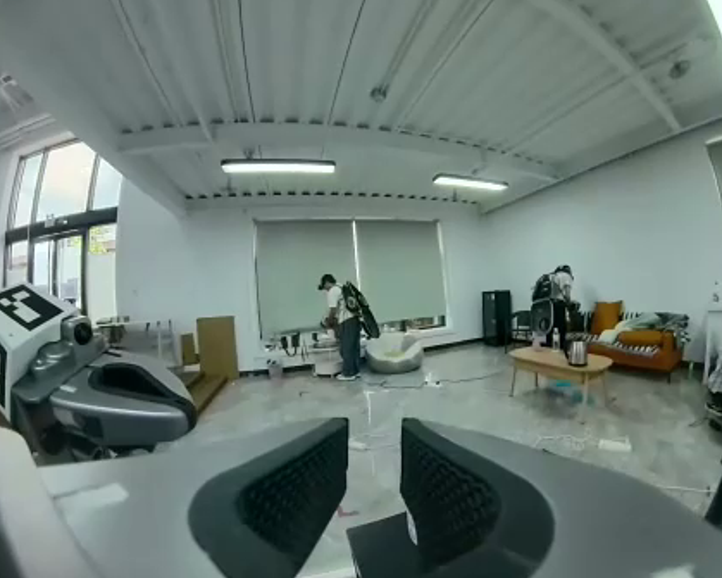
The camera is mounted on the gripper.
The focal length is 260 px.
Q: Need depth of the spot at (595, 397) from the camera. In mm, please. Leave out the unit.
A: 1872
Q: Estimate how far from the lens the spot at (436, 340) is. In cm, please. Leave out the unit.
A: 488.1
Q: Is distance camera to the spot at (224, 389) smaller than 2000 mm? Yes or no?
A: no
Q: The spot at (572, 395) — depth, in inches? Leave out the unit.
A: 80.2
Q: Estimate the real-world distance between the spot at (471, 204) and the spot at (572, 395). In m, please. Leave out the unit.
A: 4.406
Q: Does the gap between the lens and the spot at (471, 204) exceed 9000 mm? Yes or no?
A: no
